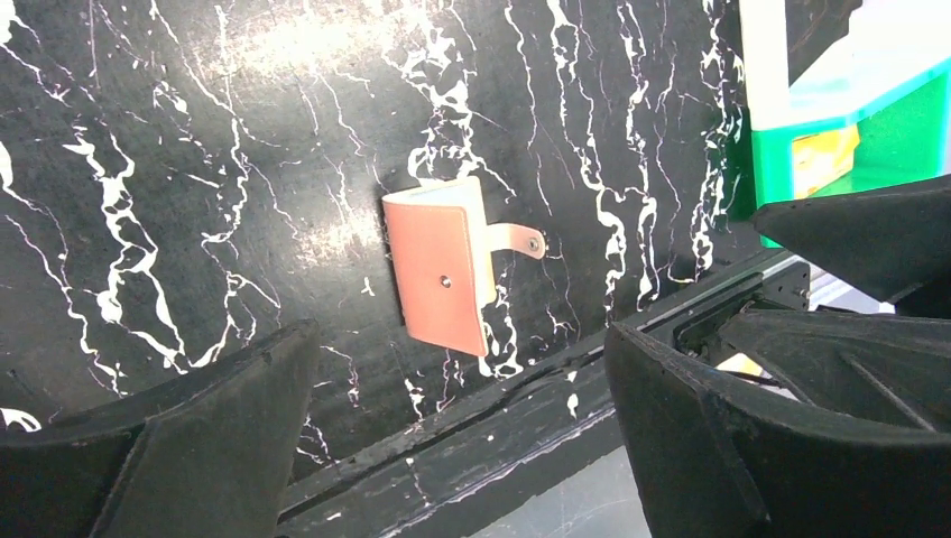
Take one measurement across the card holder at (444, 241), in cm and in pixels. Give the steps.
Real size ≈ 12.7 cm
Opposite edges: (455, 180), (487, 352)
Size in pixels = √((487 − 455)² + (352 − 180)²) = 175 px
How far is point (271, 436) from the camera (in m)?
0.115
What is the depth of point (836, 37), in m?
0.463
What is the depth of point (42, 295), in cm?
28.1
